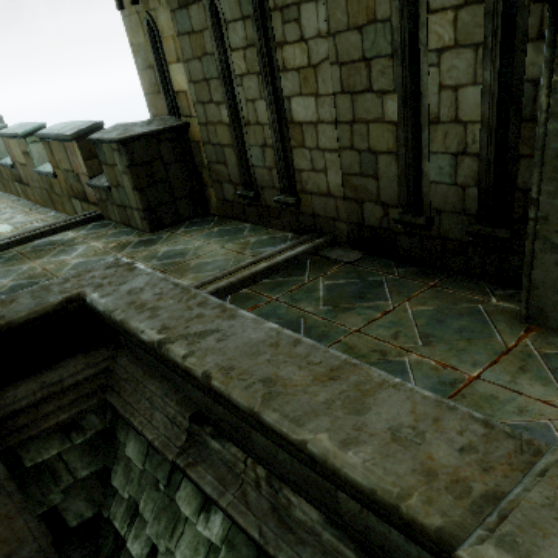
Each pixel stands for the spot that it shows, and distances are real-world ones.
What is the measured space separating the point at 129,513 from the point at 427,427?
3078 millimetres

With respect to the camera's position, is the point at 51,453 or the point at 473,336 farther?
the point at 51,453

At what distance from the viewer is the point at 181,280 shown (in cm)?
655

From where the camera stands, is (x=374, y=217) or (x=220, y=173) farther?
(x=220, y=173)

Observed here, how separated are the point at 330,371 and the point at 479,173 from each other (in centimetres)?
295

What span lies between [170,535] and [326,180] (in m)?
4.64

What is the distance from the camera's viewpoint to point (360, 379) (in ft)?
9.26

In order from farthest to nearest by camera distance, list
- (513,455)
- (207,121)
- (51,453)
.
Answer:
1. (207,121)
2. (51,453)
3. (513,455)

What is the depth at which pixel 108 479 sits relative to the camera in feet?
15.1

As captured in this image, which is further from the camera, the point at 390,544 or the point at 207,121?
the point at 207,121

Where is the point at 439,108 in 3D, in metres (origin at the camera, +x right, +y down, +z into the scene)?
(1.56, -1.58, 5.02)

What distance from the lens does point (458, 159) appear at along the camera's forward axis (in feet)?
16.5

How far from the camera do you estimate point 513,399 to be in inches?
133

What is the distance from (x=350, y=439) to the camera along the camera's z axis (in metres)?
2.36

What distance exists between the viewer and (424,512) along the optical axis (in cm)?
187

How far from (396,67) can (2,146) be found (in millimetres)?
14127

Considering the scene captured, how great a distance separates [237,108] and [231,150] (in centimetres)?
62

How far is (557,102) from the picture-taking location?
3.61 m

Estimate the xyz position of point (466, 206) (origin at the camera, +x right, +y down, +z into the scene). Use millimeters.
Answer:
(1916, -703, 5118)

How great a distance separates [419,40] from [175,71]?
188 inches

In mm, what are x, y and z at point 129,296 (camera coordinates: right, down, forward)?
(-1361, 194, 4684)

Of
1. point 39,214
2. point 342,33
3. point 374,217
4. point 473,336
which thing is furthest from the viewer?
point 39,214

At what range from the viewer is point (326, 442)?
7.78 feet
